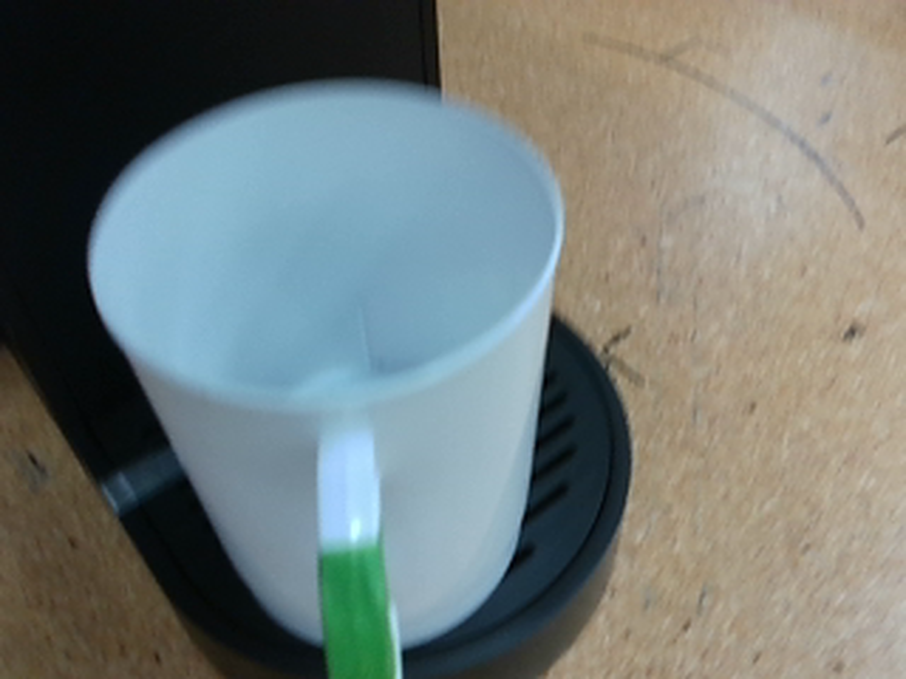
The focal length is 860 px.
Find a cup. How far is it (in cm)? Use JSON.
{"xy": [327, 312], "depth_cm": 19.2}
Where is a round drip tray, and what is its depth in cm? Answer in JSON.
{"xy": [581, 468], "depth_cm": 20.5}
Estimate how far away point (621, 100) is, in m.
0.36
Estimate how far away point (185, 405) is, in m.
0.12
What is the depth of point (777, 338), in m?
0.27
